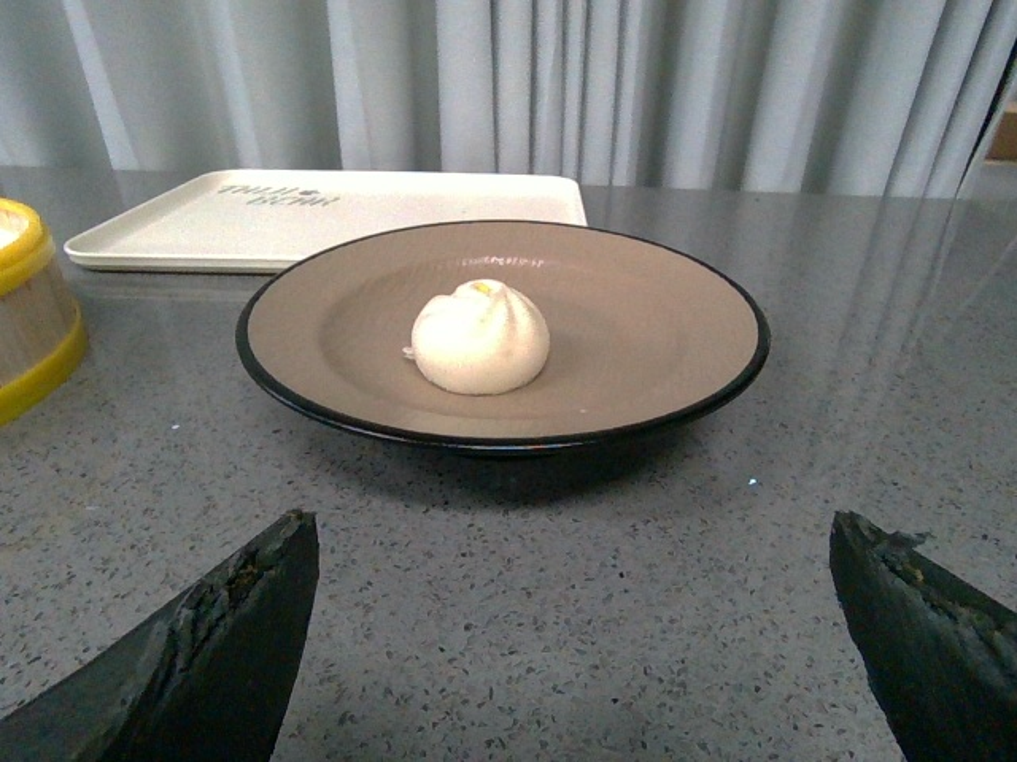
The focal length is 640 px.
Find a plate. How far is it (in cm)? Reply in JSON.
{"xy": [658, 337], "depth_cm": 29.9}
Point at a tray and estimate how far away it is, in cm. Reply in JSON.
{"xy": [234, 221], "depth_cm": 54.7}
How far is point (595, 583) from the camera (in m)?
0.208
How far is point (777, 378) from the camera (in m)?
0.328
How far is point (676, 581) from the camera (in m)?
0.210
